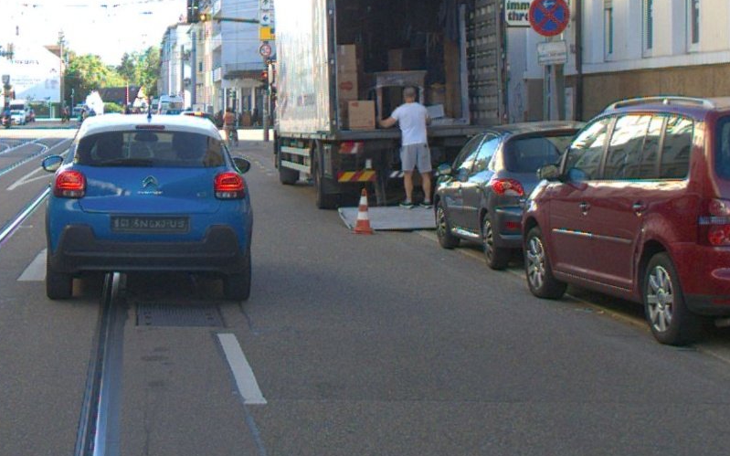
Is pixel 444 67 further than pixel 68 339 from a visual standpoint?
Yes

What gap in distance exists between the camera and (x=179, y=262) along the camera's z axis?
37.1 ft

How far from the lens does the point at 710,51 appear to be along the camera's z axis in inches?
783

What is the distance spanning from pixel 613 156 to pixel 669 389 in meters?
3.42

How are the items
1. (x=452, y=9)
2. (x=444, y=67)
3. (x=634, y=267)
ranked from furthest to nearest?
(x=444, y=67), (x=452, y=9), (x=634, y=267)

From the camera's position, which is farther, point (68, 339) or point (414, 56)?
point (414, 56)

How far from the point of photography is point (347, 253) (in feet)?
54.1

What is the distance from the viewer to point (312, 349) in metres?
9.61

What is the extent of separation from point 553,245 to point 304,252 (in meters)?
4.28

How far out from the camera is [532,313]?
39.0ft

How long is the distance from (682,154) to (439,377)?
9.29 feet

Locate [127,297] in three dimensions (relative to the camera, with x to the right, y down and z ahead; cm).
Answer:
(-193, 54, 1194)

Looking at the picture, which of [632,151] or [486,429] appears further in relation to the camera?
[632,151]

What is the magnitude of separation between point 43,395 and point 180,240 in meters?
3.56

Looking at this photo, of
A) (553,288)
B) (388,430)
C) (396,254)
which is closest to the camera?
(388,430)

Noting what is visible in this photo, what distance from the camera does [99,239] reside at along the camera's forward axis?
11.2 metres

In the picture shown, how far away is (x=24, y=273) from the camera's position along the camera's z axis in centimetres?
1351

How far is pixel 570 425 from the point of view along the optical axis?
300 inches

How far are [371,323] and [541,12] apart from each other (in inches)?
421

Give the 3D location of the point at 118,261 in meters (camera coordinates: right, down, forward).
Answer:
(-1.89, 0.25, 11.28)

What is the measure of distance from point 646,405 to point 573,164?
15.4 ft

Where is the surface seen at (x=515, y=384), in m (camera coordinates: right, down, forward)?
(0.84, 0.84, 8.64)

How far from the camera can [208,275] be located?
39.5ft
